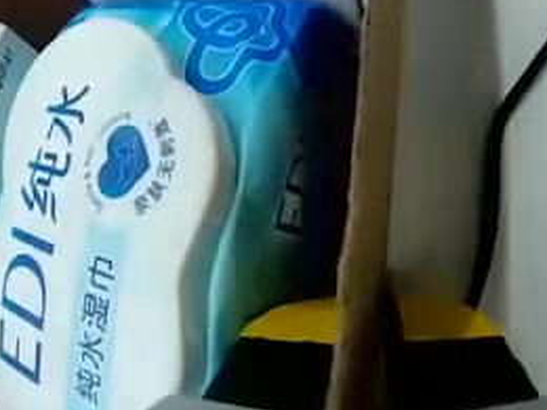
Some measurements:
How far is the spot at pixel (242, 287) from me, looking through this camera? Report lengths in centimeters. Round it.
The camera is 9 cm from the spot at pixel (242, 287).
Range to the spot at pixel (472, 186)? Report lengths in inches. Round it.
Depth: 5 in.
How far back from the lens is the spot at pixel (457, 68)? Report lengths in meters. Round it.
The spot at pixel (457, 68) sits about 0.13 m away.
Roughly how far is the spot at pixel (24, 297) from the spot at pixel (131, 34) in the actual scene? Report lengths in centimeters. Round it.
7 cm
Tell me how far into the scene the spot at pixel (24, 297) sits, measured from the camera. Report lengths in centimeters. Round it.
10 cm, roughly.
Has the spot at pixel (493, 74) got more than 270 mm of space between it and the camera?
no
